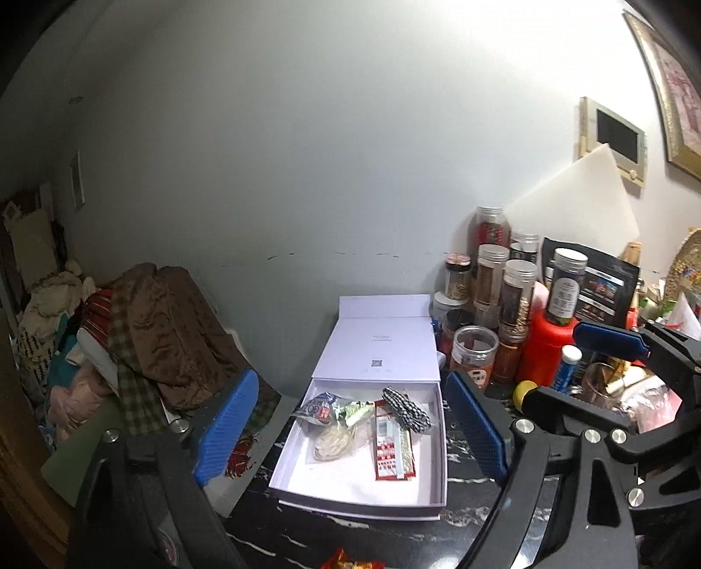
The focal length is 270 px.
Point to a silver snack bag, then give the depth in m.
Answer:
(321, 409), 0.376 m

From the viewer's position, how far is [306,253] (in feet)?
2.25

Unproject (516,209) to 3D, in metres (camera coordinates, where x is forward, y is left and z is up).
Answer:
(0.471, -0.355, 0.184)

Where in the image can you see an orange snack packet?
(345, 561)

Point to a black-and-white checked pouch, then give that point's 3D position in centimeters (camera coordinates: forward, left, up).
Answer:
[405,409], at (36.0, -8.1, -16.4)

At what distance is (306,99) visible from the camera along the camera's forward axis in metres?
0.50

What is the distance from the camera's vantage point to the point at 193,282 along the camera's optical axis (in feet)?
2.56

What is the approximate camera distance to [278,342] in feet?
2.83

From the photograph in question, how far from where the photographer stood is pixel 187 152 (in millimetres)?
649

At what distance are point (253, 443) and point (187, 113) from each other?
1.05 metres

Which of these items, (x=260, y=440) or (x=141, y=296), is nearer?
(x=141, y=296)

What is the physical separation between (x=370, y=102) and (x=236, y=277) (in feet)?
2.07

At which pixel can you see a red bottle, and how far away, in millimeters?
(545, 350), 360 millimeters

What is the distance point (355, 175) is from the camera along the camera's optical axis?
56.3 centimetres

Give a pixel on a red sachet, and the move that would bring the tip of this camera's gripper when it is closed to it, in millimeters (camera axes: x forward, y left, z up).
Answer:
[388, 442], offset (222, -58, -181)

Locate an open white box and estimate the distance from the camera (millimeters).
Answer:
[302,442], 383 millimeters

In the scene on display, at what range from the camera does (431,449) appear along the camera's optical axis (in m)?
0.35

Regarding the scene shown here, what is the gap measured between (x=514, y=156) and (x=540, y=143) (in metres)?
0.08

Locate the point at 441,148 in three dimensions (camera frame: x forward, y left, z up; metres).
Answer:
(0.480, -0.193, 0.311)

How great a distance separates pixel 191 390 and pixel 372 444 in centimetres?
58.3

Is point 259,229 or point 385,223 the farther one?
point 259,229

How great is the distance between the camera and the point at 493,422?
0.234 feet

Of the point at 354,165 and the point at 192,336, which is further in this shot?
the point at 192,336
